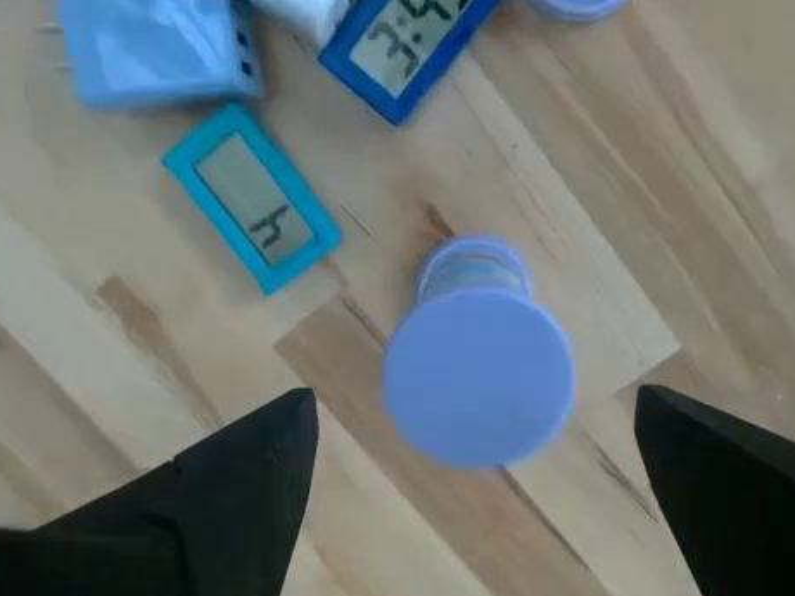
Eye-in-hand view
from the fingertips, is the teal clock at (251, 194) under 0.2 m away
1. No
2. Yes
2. Yes
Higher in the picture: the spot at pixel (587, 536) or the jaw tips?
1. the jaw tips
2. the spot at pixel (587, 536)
1. the jaw tips
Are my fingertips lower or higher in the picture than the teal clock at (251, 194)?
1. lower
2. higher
1. lower
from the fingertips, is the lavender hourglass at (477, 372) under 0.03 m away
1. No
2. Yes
2. Yes
